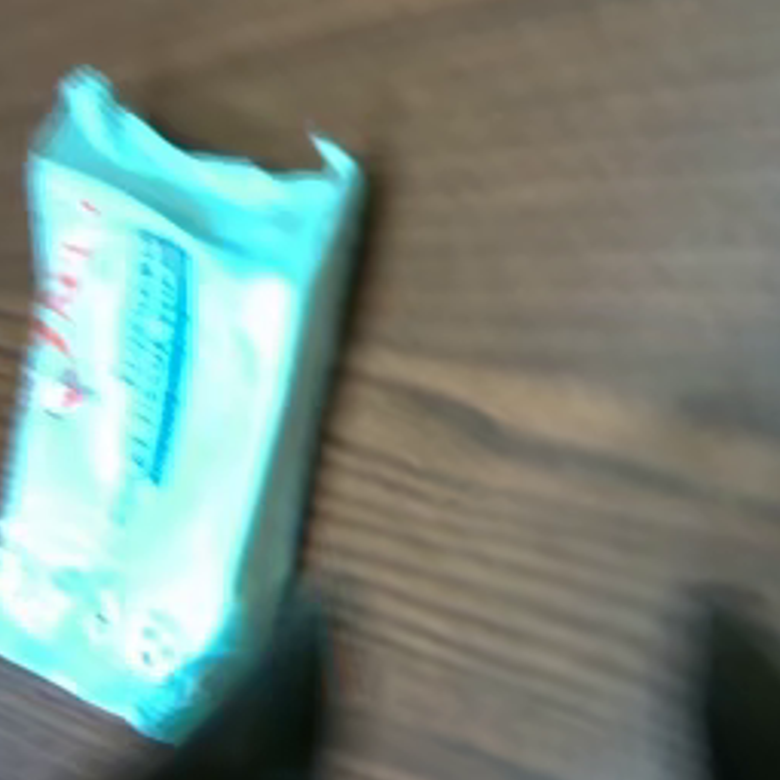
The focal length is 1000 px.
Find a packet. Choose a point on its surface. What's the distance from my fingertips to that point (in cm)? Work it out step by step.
Where the fingertips would meet: at (506, 632), depth ≈ 9.5 cm
Packet: at (120, 594), depth ≈ 19.8 cm
Ahead = object depth - fingertip depth = 19.8 - 9.5 = 10.3 cm
Right of the fingertips ≈ -7.8 cm
Down from the fingertips ≈ 3.1 cm
Straight-line distance = √(ahead² + right² + down²) = √(10.3² + (-7.8)² + 3.1²) = 13.3 cm
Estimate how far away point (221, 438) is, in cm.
19.1
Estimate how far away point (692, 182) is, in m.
0.178
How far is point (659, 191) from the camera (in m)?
0.181
